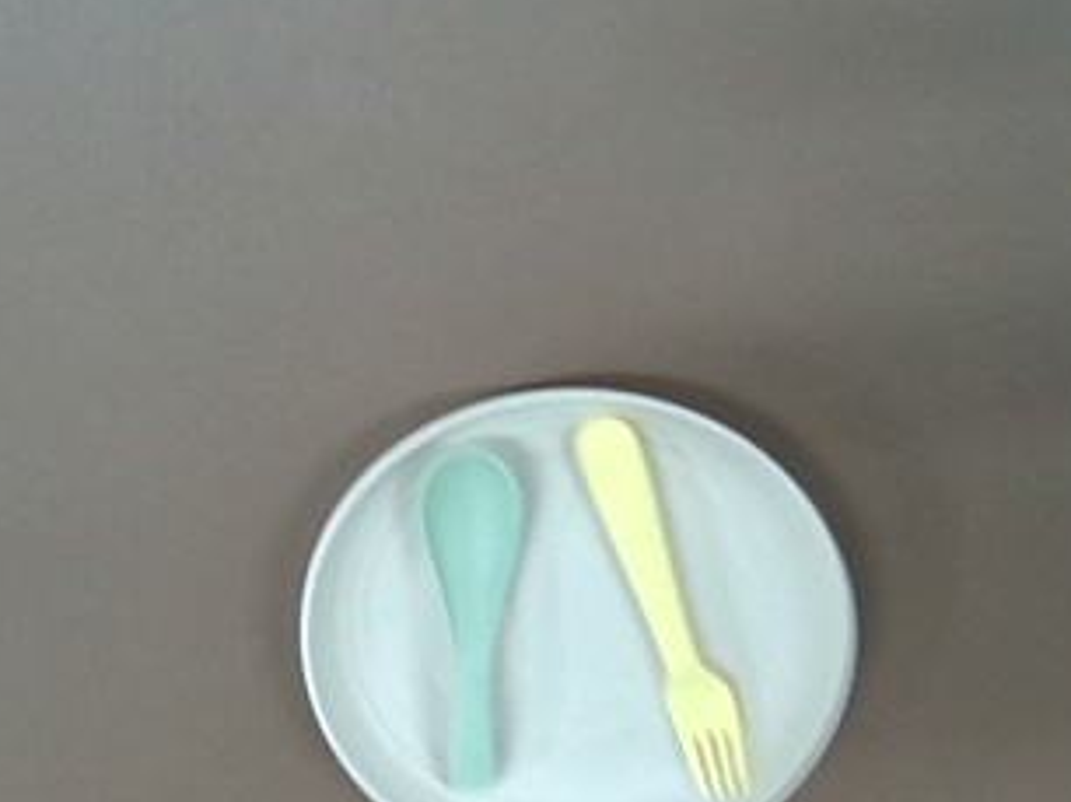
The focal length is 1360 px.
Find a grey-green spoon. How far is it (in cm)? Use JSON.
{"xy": [470, 499], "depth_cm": 48.2}
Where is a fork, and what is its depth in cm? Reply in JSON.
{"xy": [705, 709], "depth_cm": 52.0}
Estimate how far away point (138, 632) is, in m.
0.512
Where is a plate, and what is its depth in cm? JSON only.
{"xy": [596, 800], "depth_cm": 54.3}
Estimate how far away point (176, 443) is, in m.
0.480
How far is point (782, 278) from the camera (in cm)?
45.6
